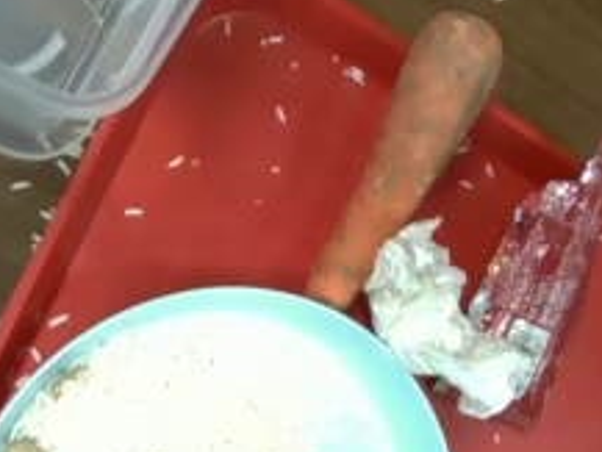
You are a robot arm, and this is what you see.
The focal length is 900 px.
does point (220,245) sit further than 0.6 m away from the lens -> No.
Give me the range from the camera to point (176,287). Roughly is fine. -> 33 cm.
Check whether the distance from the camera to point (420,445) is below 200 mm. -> No.
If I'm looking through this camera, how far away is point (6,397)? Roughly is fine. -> 30 cm.
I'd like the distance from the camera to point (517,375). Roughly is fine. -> 34 cm.
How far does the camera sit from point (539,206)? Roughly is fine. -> 36 cm.
